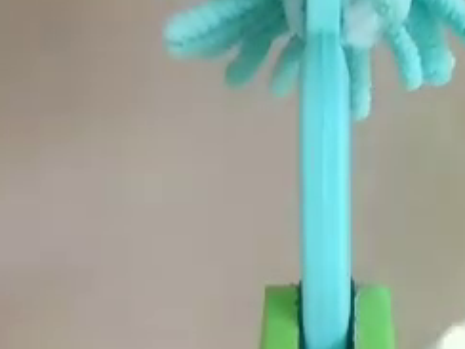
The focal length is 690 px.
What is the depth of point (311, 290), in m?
0.134
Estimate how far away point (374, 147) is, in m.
0.511
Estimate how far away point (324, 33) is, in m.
0.128
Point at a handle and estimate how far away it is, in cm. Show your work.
Pixel: (324, 260)
Edge pixels: (299, 281), (350, 280)
Span in the image = √((350 − 299)² + (281 − 280)²) = 51 px
Real span ≈ 1.0 cm
Distance from the camera = focal length × real span ÷ span in the image = 690 × 1.0 ÷ 51 = 13.5 cm
